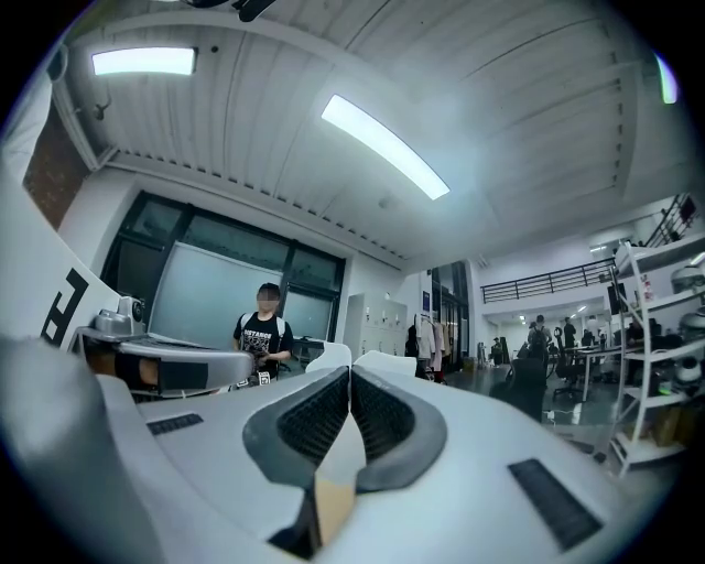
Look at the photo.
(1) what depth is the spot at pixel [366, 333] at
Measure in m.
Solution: 2.07
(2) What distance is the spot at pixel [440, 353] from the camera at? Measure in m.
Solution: 2.93
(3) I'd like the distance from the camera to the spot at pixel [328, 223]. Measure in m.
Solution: 2.47
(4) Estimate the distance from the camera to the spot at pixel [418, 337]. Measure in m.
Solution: 2.88
